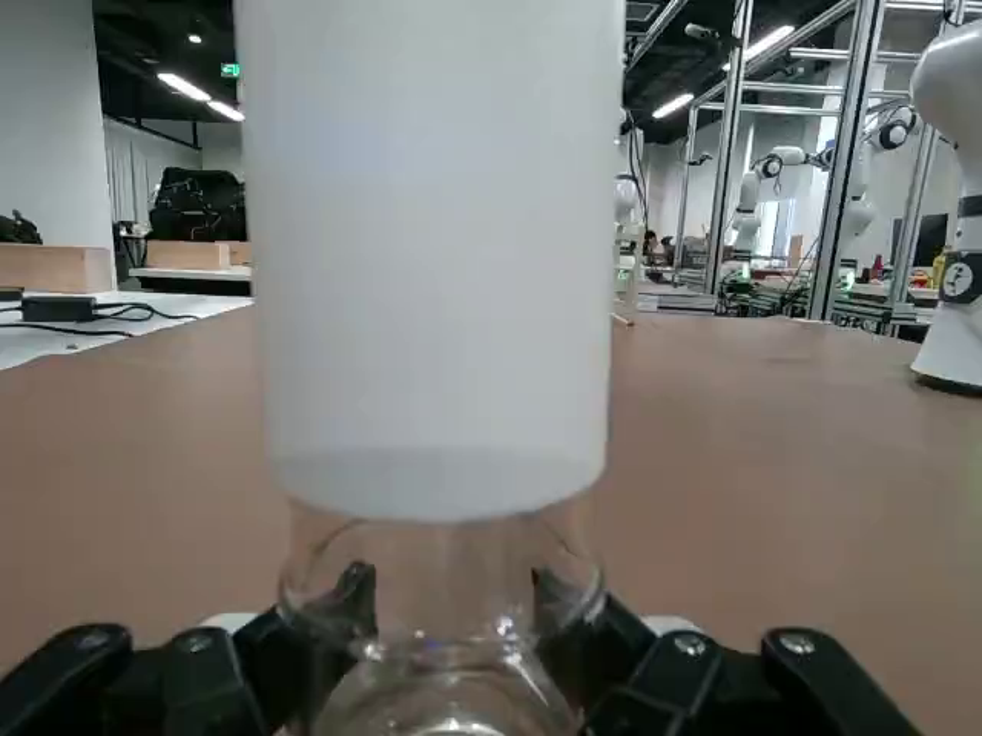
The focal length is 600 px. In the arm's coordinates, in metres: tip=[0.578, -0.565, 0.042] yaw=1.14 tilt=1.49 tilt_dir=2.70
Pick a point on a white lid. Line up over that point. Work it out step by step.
White lid: pixel (430, 246)
Going straight down, the gripper lands at: (457, 731)
Gap right in the picture ≈ -0.003 m
Gap up in the picture ≈ -0.050 m, after correcting for the viewing angle (in raw pixels, the point is above the landing spot)
Picture right, in the arm's axes = (cos(yaw), sin(yaw)) = (cos(1.14), sin(1.14)) = (0.418, 0.909)
Picture up, in the arm's axes = (-sin(yaw), cos(yaw)) = (-0.909, 0.418)
Move = gap right * picture right + gap up * picture up = -0.003 * (0.418, 0.909) + (-0.050) * (-0.909, 0.418) = (0.044, -0.024) m
Target = tip + move = (0.578, -0.565) + (0.044, -0.024) = (0.622, -0.589) m
Length of the move = sqrt(0.044^2 + (-0.024)^2) = 0.050 m
Lined up already (within 0.02 m)? 0.050 >= 0.02, so no
